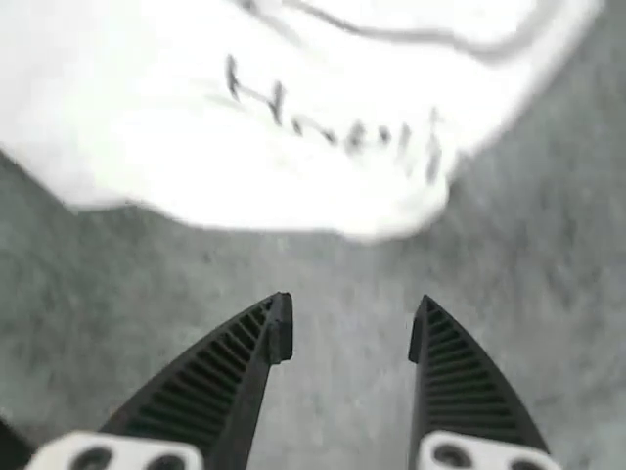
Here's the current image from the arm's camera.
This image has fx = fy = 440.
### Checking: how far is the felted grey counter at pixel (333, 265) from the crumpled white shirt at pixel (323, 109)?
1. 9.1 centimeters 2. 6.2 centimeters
2

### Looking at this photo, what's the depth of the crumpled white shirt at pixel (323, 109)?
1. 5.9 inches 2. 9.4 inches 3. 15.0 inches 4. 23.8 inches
1

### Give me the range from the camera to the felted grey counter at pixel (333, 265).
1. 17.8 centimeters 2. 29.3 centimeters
1

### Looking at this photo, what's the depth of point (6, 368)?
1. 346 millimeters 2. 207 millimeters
2

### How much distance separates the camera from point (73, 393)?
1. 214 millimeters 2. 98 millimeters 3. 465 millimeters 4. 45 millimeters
1

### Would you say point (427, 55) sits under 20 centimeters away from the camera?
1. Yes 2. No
1

